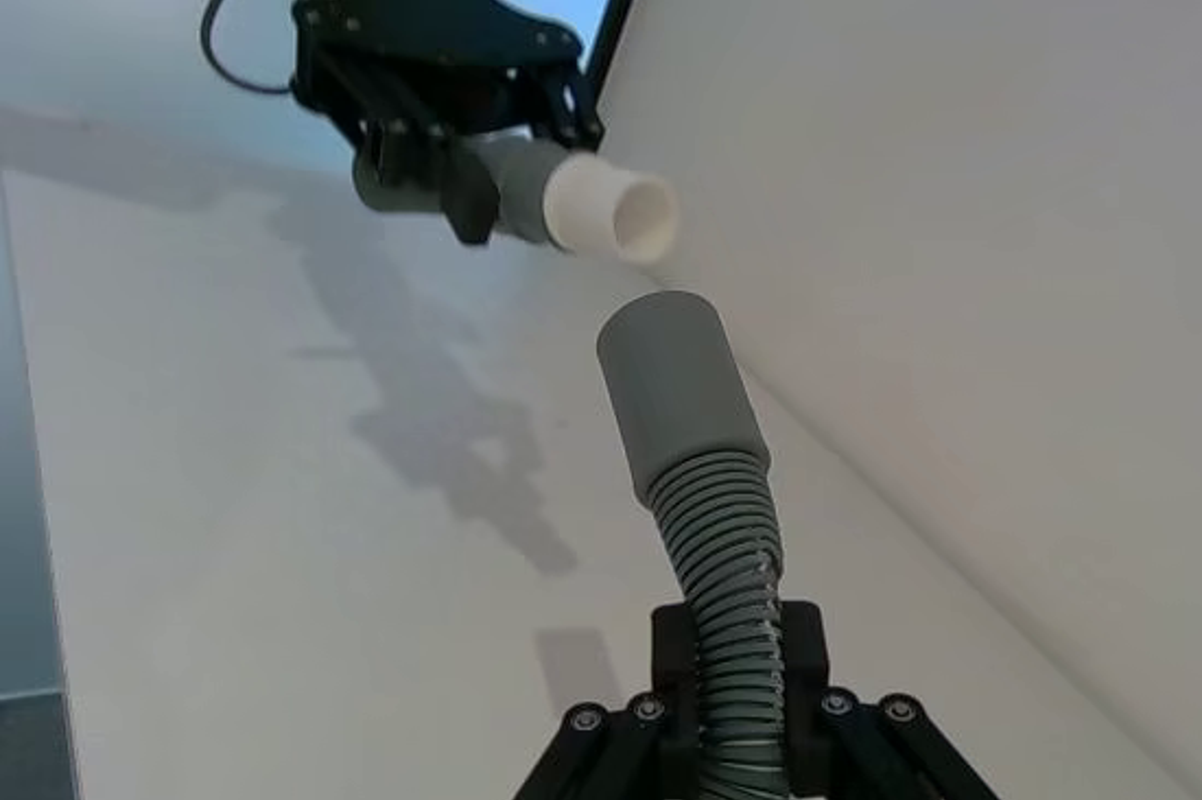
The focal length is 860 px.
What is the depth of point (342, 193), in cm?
68.4
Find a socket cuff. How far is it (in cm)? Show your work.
Location: (680, 390)
Endpoints: (614, 413), (738, 369)
Apparent span = √((738 - 614)² + (413 - 369)²) = 132 px
Actual span ≈ 2.8 cm
Distance from the camera = focal length · actual span / apparent span = 860 · 2.8 / 132 = 18.2 cm
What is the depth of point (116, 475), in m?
0.37
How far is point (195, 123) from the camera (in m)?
0.71
